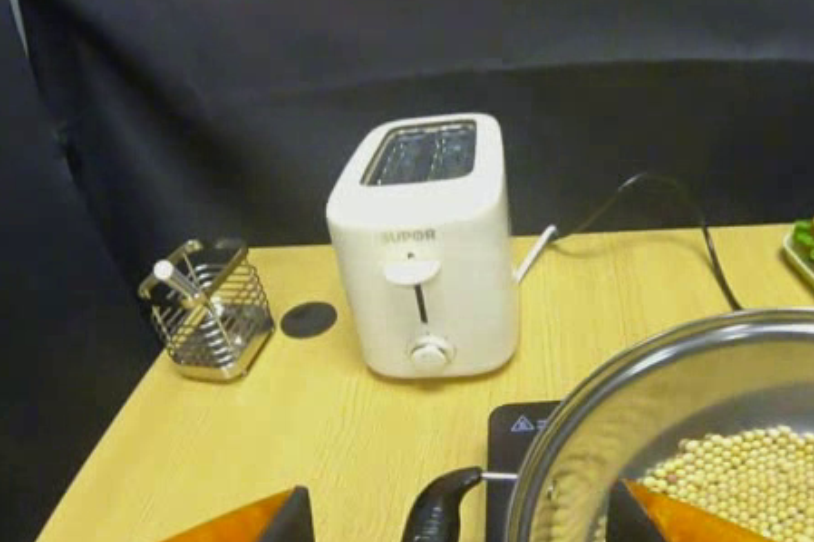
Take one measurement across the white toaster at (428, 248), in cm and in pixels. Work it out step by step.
Physical size ~ 10.9 cm
Opposite edges: (337, 258), (510, 240)
Size in pixels = sqrt((510 - 337)**2 + (258 - 240)**2) = 174 px
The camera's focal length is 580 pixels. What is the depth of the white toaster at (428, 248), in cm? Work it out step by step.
Distance from the camera = focal length * physical size / size in pixels = 580 * 10.9 / 174 = 36.3 cm
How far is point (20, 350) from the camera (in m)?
0.512
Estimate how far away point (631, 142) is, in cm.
60.4
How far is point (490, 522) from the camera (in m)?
0.264
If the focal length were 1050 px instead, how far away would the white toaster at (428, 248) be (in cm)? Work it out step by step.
Distance from the camera = focal length * physical size / size in pixels = 1050 * 10.9 / 174 = 65.8 cm
